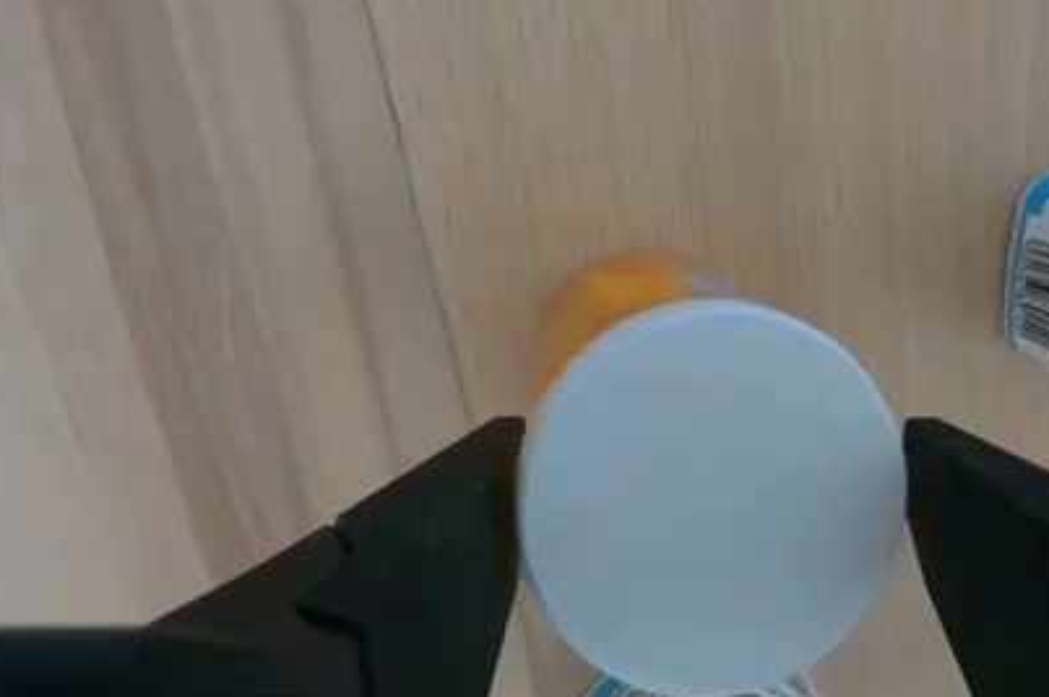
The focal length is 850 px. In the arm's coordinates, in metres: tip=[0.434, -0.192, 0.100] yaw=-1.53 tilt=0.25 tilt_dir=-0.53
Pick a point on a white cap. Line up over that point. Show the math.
White cap: at (711, 469)
Spot straight below the gripper: (727, 450)
Offset right in the picture ≈ -0.006 m
Offset up in the picture ≈ 0.004 m
Picture right, in the arm's axes = (cos(yaw), sin(yaw)) = (cos(-1.53), sin(-1.53)) = (0.041, -0.999)
Picture up, in the arm's axes = (-sin(yaw), cos(yaw)) = (0.999, 0.041)
Move = offset right * picture right + offset up * picture up = -0.006 * (0.041, -0.999) + 0.004 * (0.999, 0.041) = (0.004, 0.006) m
New position = tip + move = (0.434, -0.192) + (0.004, 0.006) = (0.438, -0.186) m
Distance to move = sqrt(0.004^2 + 0.006^2) = 0.007 m
Already lined up (within 0.02 m)? 0.007 < 0.02, so yes
